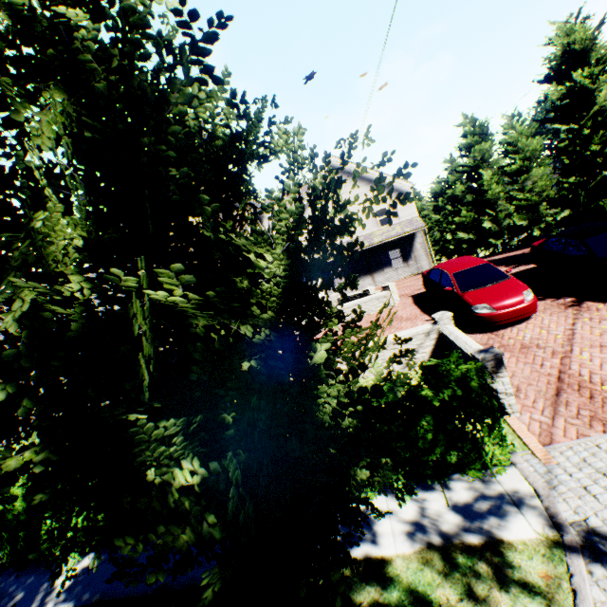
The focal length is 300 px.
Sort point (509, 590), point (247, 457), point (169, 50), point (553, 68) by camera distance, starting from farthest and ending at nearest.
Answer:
point (553, 68), point (509, 590), point (169, 50), point (247, 457)

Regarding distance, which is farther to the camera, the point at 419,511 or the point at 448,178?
the point at 448,178

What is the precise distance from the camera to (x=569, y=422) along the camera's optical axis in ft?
17.7

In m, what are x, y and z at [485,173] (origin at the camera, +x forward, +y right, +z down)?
(24.62, 14.74, -10.58)

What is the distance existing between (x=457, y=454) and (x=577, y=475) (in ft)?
5.07

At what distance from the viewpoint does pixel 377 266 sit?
25.4m

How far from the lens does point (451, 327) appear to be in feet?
26.3

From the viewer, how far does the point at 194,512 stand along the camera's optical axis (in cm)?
176

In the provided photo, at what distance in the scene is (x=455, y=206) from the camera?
104ft

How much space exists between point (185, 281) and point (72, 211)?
1572 millimetres

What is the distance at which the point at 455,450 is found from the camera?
15.9 ft

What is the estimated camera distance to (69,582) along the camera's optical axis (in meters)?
5.56

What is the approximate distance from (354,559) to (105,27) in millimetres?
3611

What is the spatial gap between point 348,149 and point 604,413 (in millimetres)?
6559

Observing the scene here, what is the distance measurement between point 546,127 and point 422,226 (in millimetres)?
75866

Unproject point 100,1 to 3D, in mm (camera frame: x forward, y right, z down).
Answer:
(1859, -1246, -1851)

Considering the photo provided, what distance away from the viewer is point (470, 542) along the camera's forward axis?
389 centimetres

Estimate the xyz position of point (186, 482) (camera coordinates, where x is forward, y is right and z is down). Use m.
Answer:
(1.83, -0.71, 1.08)

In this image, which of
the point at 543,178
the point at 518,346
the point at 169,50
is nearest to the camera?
the point at 169,50

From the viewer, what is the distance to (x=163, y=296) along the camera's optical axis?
140cm

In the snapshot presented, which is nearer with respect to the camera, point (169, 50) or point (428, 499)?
point (169, 50)

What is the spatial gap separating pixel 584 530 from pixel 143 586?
637 centimetres
